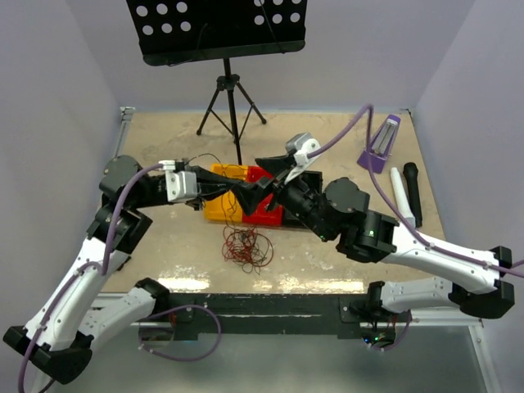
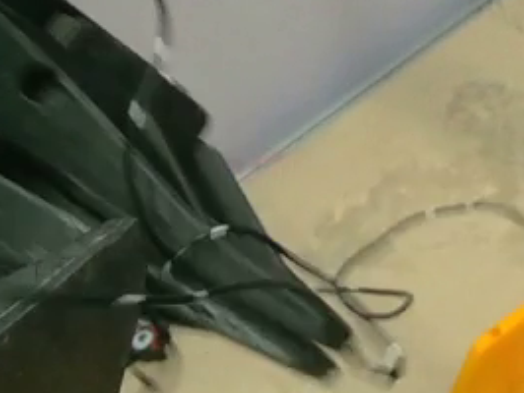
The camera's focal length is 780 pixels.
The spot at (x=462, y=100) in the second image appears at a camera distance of 79 centimeters.
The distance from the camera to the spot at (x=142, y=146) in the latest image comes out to 19 centimeters.
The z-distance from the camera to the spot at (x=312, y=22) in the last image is 83 centimeters.
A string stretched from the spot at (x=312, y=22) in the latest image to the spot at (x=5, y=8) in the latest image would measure 68 centimeters.
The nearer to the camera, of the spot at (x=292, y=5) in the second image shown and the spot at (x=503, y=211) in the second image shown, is the spot at (x=503, y=211) in the second image shown.
